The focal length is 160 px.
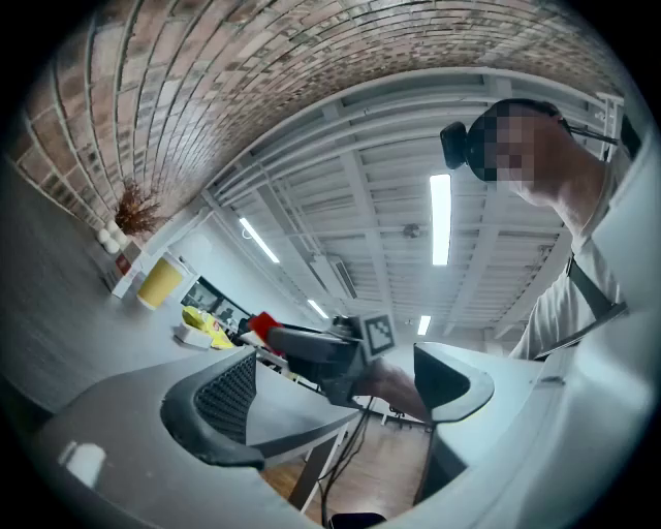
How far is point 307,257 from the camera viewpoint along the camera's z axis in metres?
3.34

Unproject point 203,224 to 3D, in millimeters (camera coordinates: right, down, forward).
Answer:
(-3090, -983, 2976)

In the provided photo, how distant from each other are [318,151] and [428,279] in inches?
117.37

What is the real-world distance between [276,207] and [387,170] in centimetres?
192.8

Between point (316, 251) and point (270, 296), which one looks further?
point (270, 296)

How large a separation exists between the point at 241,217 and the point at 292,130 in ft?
8.43

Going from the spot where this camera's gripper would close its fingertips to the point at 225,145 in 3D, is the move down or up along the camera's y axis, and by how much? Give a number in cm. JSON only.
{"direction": "up", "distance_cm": 106.0}

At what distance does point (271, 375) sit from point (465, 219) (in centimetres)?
264.8

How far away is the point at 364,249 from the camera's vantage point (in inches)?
115.72

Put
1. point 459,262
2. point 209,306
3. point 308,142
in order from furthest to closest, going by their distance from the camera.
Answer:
point 209,306, point 459,262, point 308,142

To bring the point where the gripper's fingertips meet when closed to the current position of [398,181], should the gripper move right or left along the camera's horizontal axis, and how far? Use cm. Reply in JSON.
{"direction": "right", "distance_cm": 79.7}

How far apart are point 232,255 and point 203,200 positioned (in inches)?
61.94

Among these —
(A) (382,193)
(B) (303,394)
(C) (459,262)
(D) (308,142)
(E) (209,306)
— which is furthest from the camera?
(E) (209,306)

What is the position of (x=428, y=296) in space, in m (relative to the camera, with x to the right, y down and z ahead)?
(2.130, 0.682, 3.291)

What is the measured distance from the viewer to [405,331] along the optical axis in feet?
14.44

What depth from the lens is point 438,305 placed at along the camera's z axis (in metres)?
3.40

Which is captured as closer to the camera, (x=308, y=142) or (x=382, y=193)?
(x=308, y=142)

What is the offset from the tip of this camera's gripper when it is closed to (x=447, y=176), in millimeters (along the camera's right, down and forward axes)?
(971, -847, 979)

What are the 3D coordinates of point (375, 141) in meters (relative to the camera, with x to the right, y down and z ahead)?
(0.376, -1.196, 1.234)

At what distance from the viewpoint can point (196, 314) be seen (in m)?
0.32

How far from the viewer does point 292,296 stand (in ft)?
15.64

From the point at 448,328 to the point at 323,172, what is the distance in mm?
4711

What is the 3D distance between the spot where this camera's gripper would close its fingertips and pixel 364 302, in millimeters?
4545

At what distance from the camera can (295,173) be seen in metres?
2.18

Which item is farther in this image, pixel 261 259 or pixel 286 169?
pixel 261 259

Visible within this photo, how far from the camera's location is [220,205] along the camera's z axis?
2.71m

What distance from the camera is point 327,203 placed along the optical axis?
243.2cm
